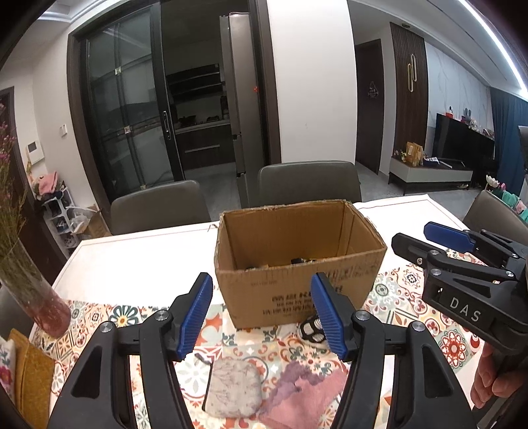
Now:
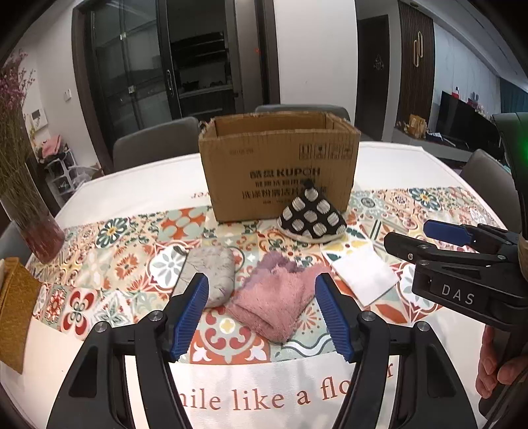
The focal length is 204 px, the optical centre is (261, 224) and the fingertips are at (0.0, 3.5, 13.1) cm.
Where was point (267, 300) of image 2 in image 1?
[293, 413]
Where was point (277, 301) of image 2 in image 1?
[302, 413]
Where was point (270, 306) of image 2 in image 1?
[297, 418]
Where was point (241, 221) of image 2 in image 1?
[260, 327]
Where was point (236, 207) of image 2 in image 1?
[255, 319]
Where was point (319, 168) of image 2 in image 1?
[342, 285]
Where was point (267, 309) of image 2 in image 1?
[294, 420]
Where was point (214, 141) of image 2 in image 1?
[234, 274]
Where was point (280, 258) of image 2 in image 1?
[302, 371]
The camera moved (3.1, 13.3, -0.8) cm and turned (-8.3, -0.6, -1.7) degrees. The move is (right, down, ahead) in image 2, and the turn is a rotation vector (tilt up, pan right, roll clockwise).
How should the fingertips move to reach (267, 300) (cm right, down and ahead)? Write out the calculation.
Match in image 1: (293, 413)
Lens distortion: too large to triangulate
Estimated depth ~ 21.1 cm
Right of the camera ~ 0.6 cm
Down from the camera ~ 8.2 cm
From the fingertips = (right, down, depth) - fingertips = (0.6, 8.2, 21.1) - (0.0, 3.5, 13.1) = (0.6, 4.7, 8.0) cm
Between the fingers? no
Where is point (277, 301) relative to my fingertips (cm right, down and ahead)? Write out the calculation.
Match in image 1: (302, 413)
Lens distortion: too large to triangulate
Estimated depth ~ 21.1 cm
Right of the camera ~ 1.7 cm
Down from the camera ~ 8.4 cm
From the fingertips = (right, down, depth) - fingertips = (1.7, 8.4, 21.1) - (0.0, 3.5, 13.1) = (1.7, 4.9, 8.0) cm
Between the fingers? no
